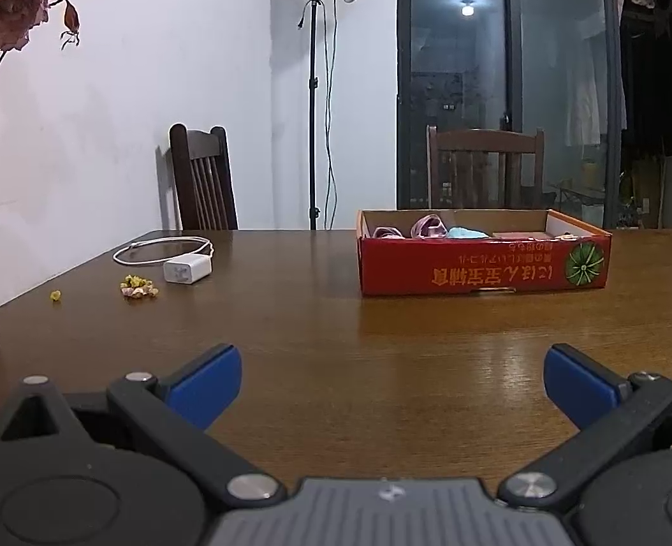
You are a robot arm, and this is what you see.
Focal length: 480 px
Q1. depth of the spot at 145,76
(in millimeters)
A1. 926 millimeters

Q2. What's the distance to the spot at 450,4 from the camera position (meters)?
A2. 2.068 meters

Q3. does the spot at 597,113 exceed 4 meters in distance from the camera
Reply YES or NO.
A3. NO

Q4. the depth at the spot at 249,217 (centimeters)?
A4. 187.7 centimeters

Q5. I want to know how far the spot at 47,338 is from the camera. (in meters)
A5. 0.448 meters

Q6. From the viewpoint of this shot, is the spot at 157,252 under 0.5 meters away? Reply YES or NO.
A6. NO

